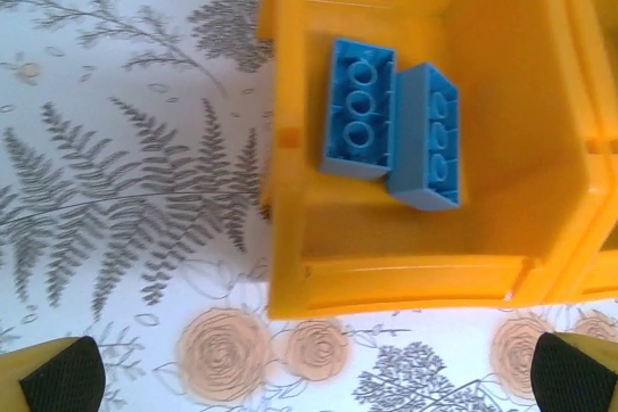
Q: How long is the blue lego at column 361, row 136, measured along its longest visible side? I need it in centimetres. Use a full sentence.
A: The estimated length of the blue lego at column 361, row 136 is 6.7 centimetres.
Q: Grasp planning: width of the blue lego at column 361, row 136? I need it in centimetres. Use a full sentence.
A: The real width of the blue lego at column 361, row 136 is roughly 3.1 centimetres.
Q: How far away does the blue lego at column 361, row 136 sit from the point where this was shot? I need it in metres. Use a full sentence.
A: Seen from the camera, the blue lego at column 361, row 136 lies at a depth of 0.210 metres.
